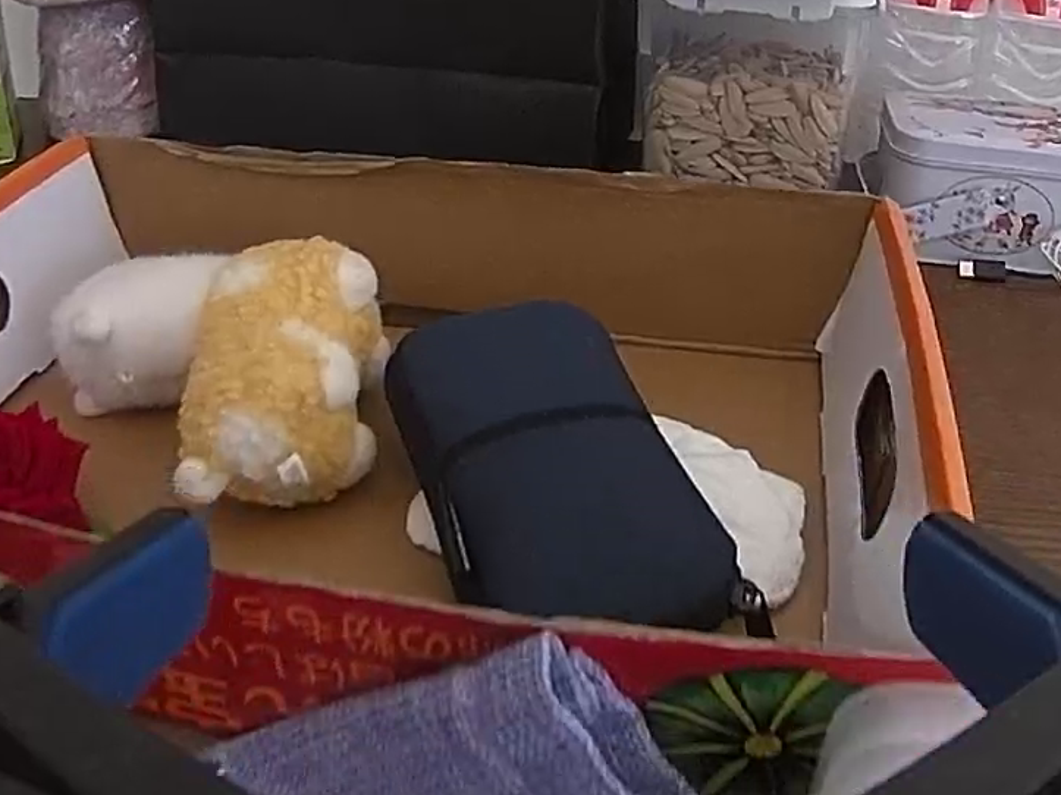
- Find the true width of the plush at <285, 358>. In cm, please. Number only.
= 5.6
- I want to know how far the purple cloth at <530, 729> is from the camera. In cm, please. Number only.
= 18.4
